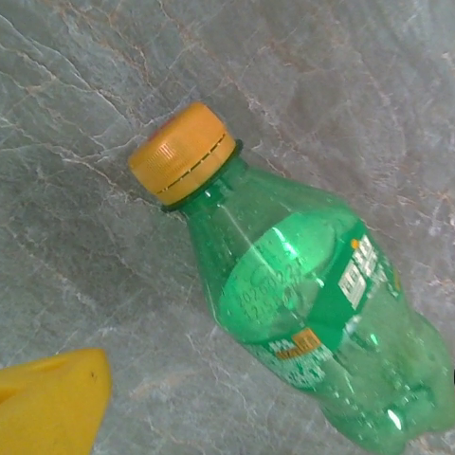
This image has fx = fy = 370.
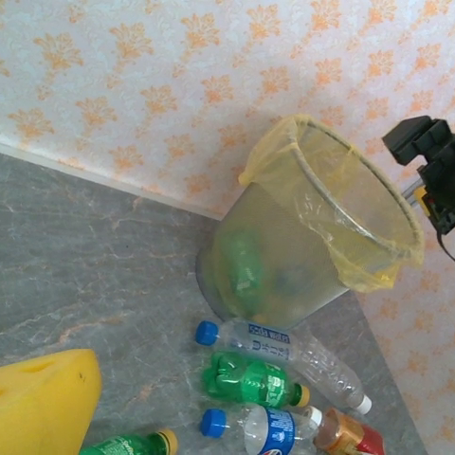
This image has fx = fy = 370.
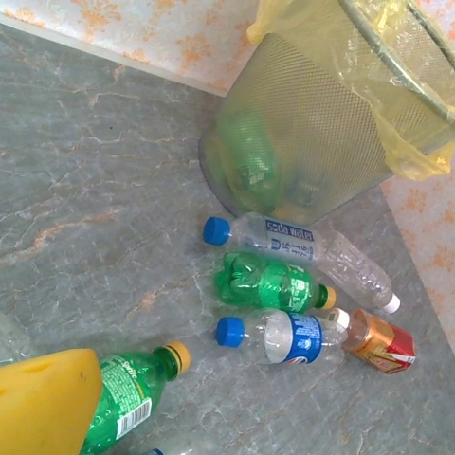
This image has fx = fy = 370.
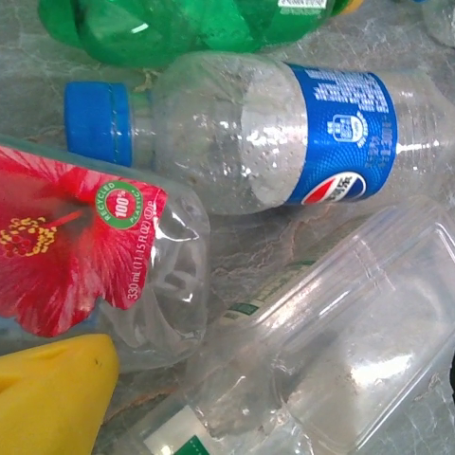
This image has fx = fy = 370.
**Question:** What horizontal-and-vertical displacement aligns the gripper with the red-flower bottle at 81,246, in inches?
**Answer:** 1.9 inches to the left, 1.1 inches up

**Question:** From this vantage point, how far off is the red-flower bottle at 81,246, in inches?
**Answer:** 3.6 inches

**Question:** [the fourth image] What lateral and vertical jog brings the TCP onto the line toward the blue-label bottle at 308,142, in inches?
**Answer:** 0.4 inches to the right, 1.7 inches up

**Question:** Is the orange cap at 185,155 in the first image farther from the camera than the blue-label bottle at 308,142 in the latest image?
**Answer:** no

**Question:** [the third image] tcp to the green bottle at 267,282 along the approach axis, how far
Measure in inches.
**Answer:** 10.9 inches

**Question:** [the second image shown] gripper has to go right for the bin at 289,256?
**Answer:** yes

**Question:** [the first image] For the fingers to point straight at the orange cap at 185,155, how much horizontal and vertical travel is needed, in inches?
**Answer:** 1.0 inches to the left, 1.8 inches up

